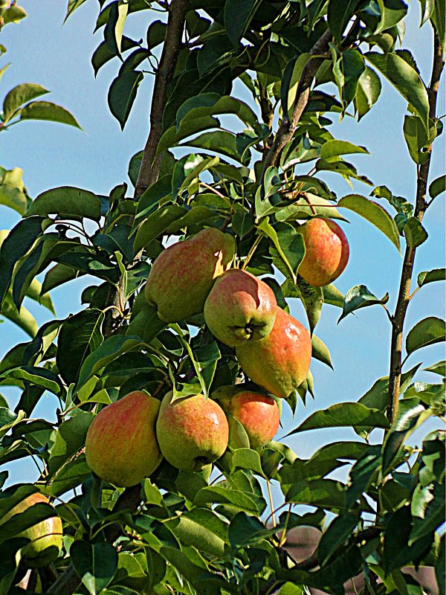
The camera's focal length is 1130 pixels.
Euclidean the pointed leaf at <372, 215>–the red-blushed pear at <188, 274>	18.8 centimeters.
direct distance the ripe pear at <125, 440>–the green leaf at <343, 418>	20.4 centimeters.
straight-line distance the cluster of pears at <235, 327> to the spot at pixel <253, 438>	14.1 centimeters.
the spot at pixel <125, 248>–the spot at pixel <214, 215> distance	16.5 centimeters.
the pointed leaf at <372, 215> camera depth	110.1 centimeters.
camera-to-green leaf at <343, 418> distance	102.6 centimeters.
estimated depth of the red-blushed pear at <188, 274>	108.0 centimeters.
